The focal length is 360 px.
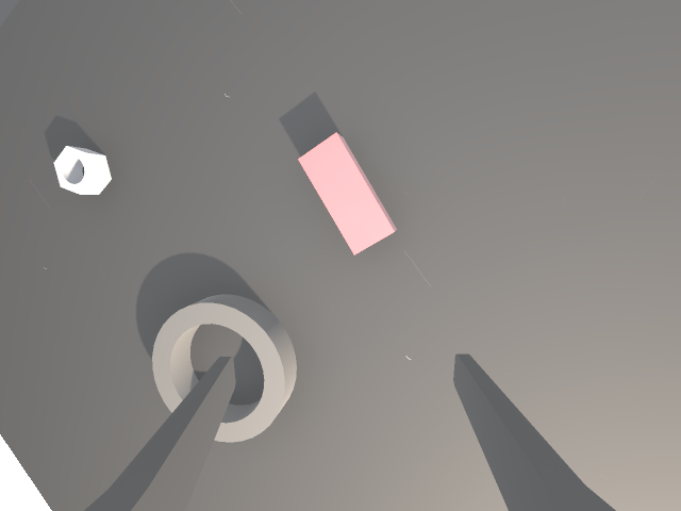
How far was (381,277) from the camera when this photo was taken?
250mm

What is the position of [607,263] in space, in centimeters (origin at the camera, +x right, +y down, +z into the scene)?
(15.9, 0.5, 21.7)

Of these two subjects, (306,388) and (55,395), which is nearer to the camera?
(306,388)

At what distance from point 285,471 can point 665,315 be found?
283 mm

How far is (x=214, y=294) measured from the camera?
0.281 m

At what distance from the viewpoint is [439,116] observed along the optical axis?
8.91 inches

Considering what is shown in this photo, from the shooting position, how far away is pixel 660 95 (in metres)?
0.199

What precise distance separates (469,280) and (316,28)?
0.192 meters

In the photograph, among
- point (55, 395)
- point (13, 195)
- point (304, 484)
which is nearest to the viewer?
point (304, 484)

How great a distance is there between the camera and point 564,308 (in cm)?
22.6

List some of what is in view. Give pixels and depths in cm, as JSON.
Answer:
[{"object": "block", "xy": [347, 194], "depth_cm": 22.7}, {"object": "nut", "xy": [75, 170], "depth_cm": 28.6}]

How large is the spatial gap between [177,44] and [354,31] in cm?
12.9

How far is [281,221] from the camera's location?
0.854 ft

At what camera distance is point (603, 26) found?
201 millimetres

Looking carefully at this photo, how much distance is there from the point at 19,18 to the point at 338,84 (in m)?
0.266

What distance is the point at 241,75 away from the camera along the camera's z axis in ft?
0.825

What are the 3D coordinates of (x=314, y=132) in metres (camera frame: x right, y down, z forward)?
(-0.018, -0.083, 0.246)

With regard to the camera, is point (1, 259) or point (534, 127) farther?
point (1, 259)
